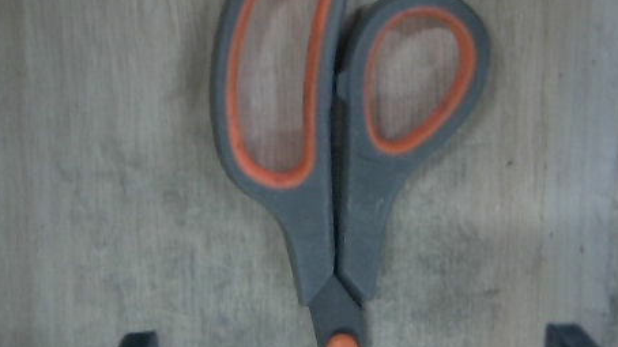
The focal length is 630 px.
Estimate the left/right move needed to align the gripper with the handle at (x=296, y=195).
Answer:
13 mm left
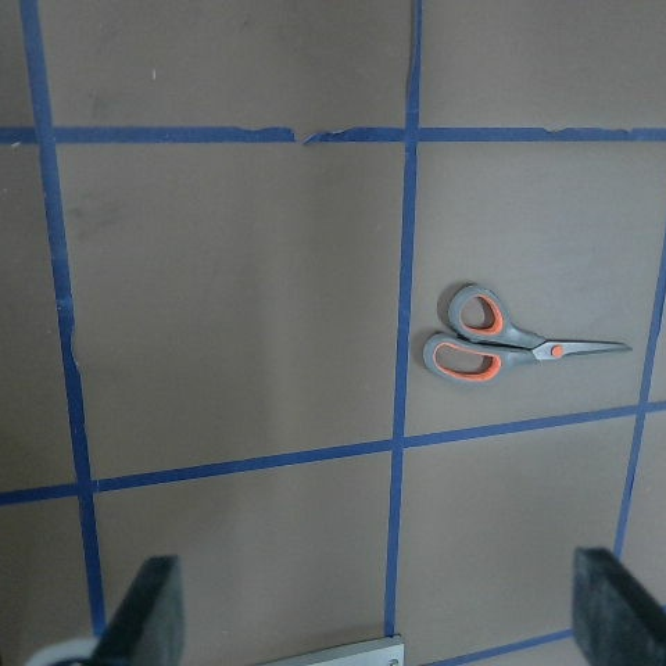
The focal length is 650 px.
Estimate the left/right move needed to align the gripper with the handle at (x=498, y=332).
Answer:
121 mm right
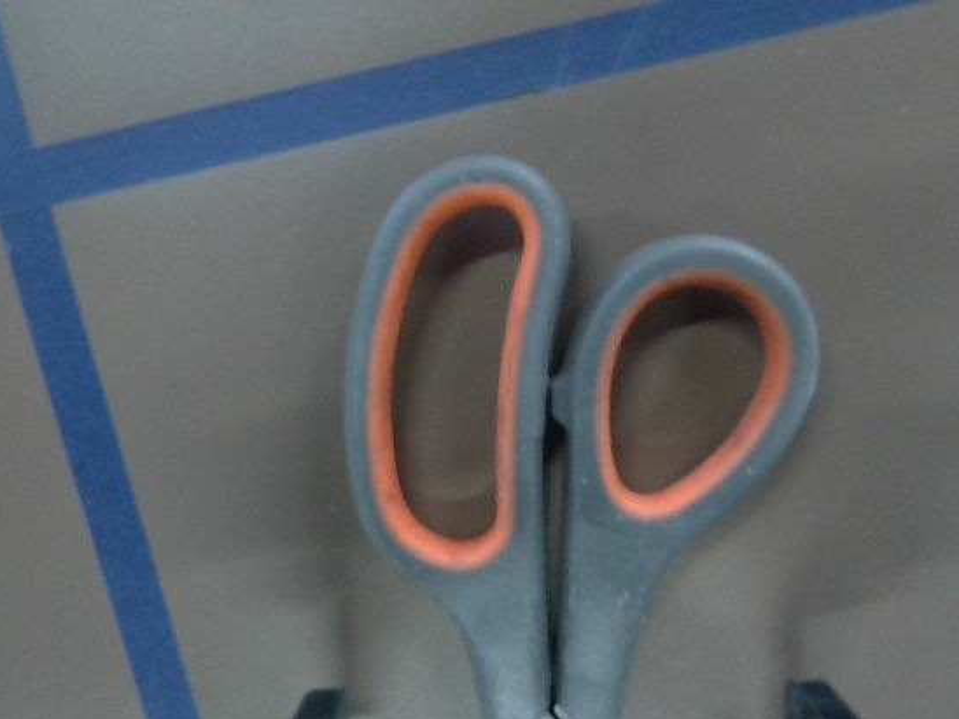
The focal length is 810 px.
Estimate the left/right move needed to align the gripper with the handle at (x=489, y=576).
Answer:
14 mm left
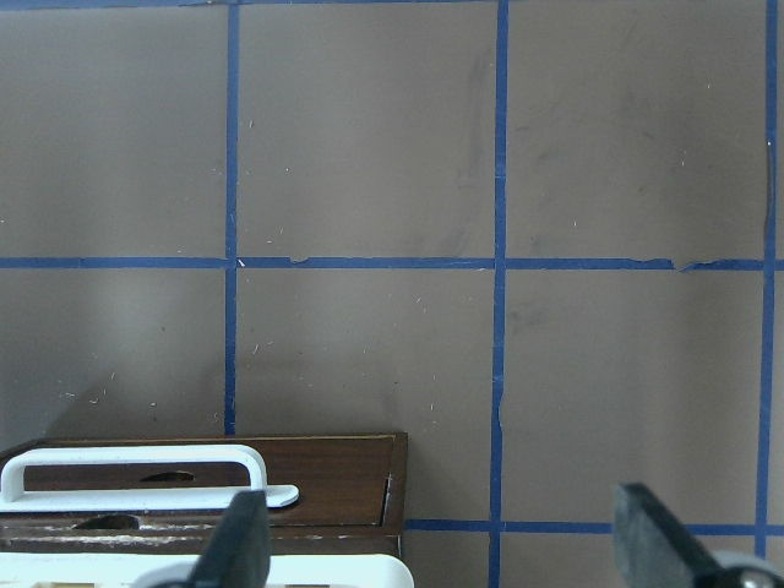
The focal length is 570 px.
Estimate the left/right move needed to align the gripper with the handle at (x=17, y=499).
Answer:
276 mm left
